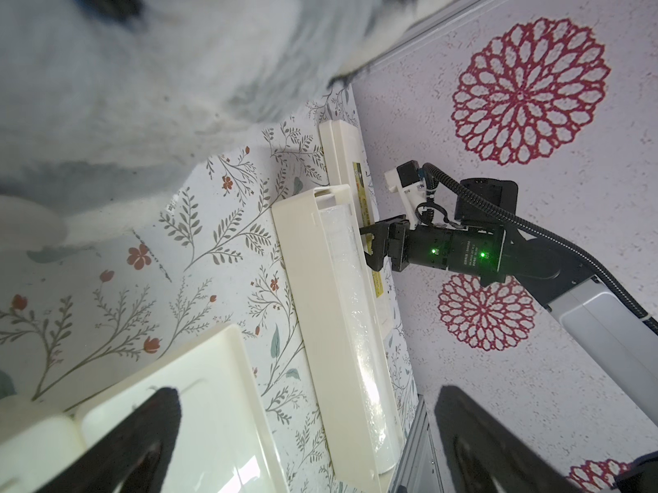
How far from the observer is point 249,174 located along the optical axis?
1.036 ft

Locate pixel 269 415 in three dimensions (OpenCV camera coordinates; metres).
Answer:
(-0.064, 0.167, 0.290)

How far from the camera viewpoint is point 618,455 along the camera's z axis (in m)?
0.533

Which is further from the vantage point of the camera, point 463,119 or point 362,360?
point 463,119

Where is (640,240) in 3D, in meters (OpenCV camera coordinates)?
(0.487, -0.009, 0.458)

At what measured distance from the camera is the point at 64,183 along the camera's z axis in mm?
90

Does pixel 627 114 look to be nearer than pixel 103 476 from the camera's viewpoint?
No

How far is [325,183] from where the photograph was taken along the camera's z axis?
0.463 m

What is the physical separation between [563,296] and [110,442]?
1.320 ft

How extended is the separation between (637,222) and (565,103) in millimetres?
207

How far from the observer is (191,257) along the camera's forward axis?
0.791 feet

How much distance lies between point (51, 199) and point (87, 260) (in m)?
0.113

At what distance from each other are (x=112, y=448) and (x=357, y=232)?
330mm

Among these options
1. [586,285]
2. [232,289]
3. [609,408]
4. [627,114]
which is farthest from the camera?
[609,408]

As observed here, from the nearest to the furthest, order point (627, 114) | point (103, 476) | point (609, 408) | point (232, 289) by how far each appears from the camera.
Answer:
1. point (103, 476)
2. point (232, 289)
3. point (627, 114)
4. point (609, 408)

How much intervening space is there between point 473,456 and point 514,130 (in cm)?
57.7

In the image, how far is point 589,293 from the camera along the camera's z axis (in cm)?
30.8

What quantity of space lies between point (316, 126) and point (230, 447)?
0.431m

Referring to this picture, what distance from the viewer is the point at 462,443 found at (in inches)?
3.35

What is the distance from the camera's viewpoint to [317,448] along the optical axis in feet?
1.147

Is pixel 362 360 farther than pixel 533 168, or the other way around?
pixel 533 168

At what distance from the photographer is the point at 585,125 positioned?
18.25 inches

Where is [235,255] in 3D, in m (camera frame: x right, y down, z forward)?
(-0.098, 0.009, 0.282)
